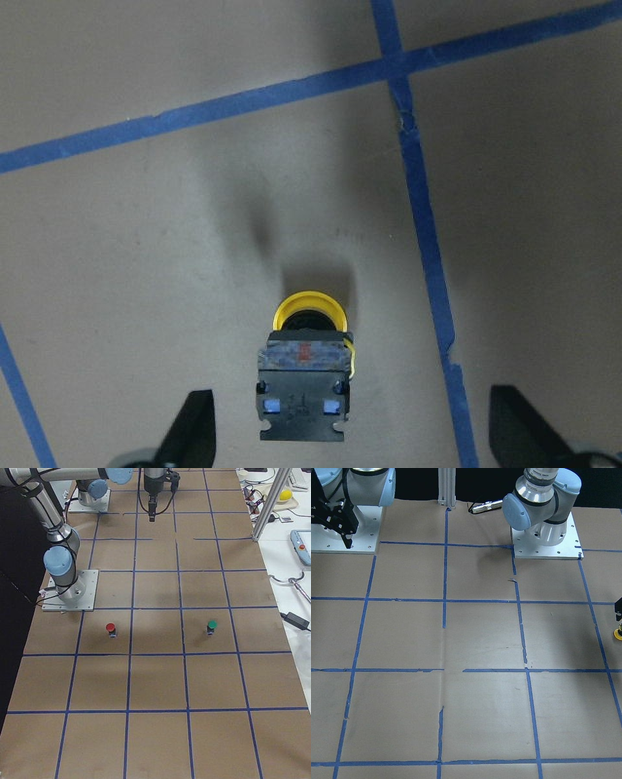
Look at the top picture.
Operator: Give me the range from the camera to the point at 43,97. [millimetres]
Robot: 221 mm
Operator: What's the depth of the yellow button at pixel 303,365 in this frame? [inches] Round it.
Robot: 7 in
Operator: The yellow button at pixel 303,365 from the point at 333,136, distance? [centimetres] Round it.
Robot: 11 cm
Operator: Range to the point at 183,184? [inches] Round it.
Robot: 9 in
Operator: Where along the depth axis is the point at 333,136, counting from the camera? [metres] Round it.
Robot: 0.22 m
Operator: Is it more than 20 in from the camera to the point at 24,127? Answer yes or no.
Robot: no
